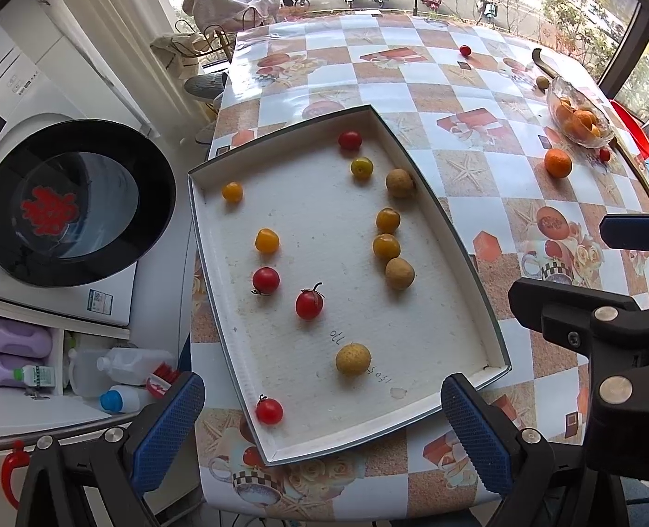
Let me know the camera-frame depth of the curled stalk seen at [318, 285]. 247 mm
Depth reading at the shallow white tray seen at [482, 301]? 206 mm
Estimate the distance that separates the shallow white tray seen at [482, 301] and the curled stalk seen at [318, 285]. 139 mm
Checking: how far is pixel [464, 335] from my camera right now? 222 mm
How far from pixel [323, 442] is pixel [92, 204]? 884 mm
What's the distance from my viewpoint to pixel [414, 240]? 253 mm
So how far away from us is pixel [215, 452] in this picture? 210 mm
